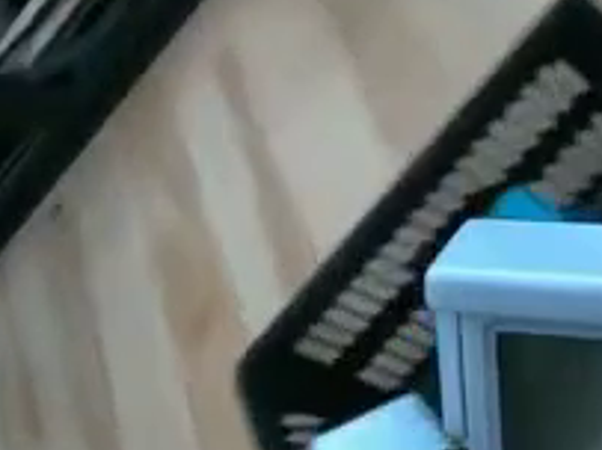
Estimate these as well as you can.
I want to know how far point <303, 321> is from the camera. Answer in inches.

11.6 inches

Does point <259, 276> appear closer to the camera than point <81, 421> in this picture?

Yes

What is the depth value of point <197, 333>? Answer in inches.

17.1 inches

